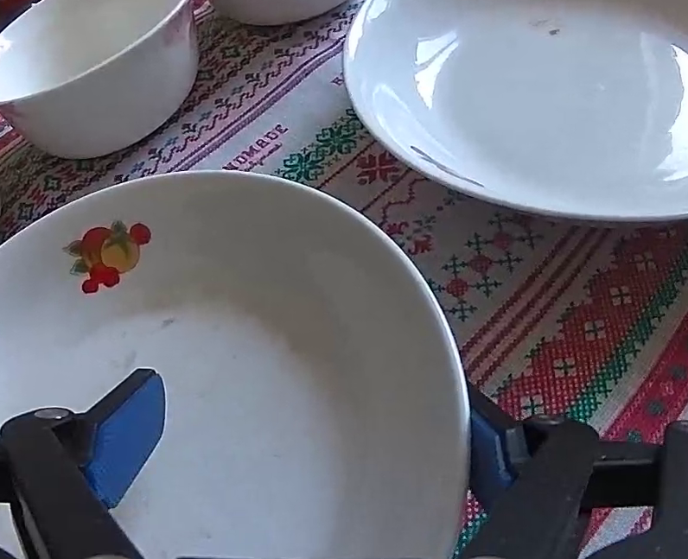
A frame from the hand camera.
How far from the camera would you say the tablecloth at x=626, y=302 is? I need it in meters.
0.175m
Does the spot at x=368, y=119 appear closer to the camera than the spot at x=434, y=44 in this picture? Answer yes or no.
yes
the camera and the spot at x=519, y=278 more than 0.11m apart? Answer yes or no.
yes
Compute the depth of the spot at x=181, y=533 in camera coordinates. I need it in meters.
0.141m
